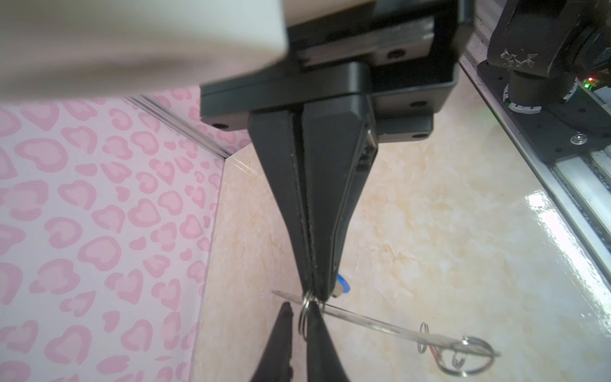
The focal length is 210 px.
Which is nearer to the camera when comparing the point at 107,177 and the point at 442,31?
the point at 442,31

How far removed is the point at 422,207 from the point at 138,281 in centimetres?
62.7

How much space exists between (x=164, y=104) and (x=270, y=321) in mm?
657

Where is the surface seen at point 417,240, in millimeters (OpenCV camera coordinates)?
(189, 73, 334)

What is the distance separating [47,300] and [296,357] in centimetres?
46.4

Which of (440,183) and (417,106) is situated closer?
(417,106)

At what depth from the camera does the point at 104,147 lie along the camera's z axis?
1.754 feet

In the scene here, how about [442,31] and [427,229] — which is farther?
[427,229]

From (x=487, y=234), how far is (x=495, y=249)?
0.065 feet

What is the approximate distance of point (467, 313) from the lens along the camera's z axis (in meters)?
0.271

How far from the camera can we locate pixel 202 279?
0.634 m

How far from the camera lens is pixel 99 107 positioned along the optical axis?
0.551 metres

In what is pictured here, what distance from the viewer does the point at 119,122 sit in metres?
0.579

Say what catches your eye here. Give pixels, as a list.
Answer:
- keyring (423, 339)

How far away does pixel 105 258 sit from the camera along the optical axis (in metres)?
0.472

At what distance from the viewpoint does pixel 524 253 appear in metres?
0.262

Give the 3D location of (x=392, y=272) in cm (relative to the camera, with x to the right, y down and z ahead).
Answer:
(15.1, 12.1, 33.8)

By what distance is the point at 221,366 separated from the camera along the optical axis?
46.2cm
